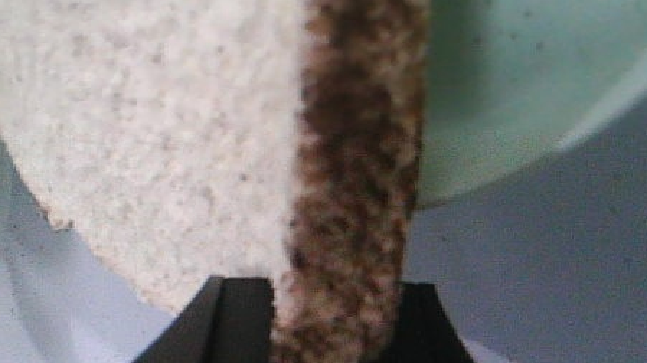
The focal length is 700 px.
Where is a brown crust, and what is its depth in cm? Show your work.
Location: (358, 190)
Opposite edges: (294, 180), (417, 189)
Span in pixels = sqrt((417 - 294)^2 + (189 - 180)^2) = 123 px
Real span: about 1.5 cm
Distance from the camera = focal length * real span / span in pixels = 700 * 1.5 / 123 = 8.5 cm
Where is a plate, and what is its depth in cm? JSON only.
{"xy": [581, 19], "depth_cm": 10.0}
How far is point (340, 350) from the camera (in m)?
0.09
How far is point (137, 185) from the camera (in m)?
0.15
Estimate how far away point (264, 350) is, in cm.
9.5
